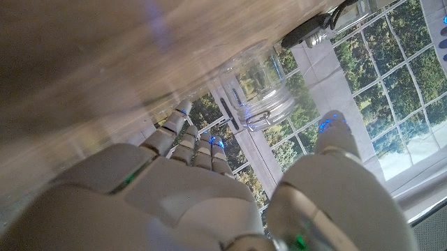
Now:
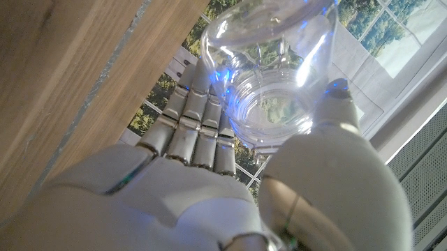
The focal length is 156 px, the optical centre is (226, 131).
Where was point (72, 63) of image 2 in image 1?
[190, 88]
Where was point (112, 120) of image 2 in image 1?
[156, 120]
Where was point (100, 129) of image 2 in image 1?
[144, 125]
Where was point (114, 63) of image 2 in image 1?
[202, 88]
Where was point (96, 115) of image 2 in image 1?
[155, 117]
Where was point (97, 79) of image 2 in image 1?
[185, 96]
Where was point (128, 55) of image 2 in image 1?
[212, 84]
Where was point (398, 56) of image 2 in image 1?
[395, 165]
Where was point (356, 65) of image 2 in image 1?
[363, 158]
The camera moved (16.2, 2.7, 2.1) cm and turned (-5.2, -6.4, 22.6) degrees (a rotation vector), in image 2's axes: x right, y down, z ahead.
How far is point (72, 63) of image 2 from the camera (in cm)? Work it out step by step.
In image 1: (190, 88)
Lens distortion: small, but non-square pixels can throw off triangulation
Depth by eye ≈ 21.8 cm
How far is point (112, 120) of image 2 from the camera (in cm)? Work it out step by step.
In image 1: (156, 120)
Lens distortion: small
Corrected for the turn = (156, 120) rotated by (5.2, 6.4, -22.6) degrees = (174, 130)
Disparity in x = 174 − 112 = 62 px
Pixels from centre = 174 − 226 = -52 px
Depth = (focal length × move right − pixels from centre × move ahead) ÷ disparity = (156 × 16.2 − (-52) × 2.1) ÷ 62 = (2527.2 − (-109.2)) ÷ 62 = 2636.4 ÷ 62 = 42.5 cm
